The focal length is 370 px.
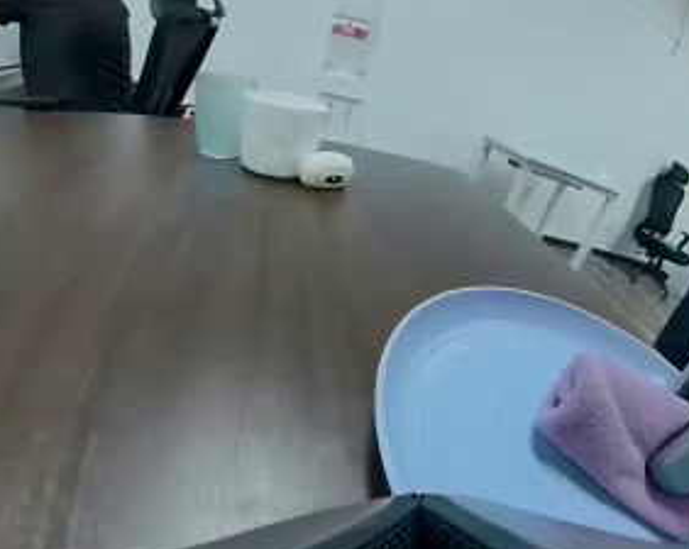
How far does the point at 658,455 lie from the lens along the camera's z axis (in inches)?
4.85

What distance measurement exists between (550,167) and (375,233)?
2262mm

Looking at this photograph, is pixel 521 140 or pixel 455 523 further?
pixel 521 140

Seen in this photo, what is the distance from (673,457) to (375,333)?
17.9 centimetres

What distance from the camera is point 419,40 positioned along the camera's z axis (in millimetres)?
2306

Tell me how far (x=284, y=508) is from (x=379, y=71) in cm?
268.3

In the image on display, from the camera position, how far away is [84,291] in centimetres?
21.2

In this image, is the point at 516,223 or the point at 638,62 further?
the point at 638,62

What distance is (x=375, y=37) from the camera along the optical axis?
7.449 feet

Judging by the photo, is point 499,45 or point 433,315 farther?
point 499,45

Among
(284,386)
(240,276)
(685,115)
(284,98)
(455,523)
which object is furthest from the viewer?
(685,115)

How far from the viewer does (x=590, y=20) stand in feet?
7.556

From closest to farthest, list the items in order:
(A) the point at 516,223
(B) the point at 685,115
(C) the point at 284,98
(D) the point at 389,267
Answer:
1. (D) the point at 389,267
2. (C) the point at 284,98
3. (A) the point at 516,223
4. (B) the point at 685,115

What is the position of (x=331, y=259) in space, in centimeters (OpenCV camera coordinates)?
(-1.1, -1.2, 30.2)

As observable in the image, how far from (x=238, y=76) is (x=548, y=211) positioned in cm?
302.6

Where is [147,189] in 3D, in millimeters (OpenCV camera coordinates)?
(-195, -86, 356)

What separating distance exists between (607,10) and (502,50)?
1.103 m

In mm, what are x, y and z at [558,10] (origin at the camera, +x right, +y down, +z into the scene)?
(1525, -2088, 2267)

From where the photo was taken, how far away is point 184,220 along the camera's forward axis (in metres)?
0.311

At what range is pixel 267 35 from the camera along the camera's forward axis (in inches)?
86.36

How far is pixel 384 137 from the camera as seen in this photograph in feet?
8.389

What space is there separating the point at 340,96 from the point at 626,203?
291.2 centimetres

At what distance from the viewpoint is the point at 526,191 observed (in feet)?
9.312
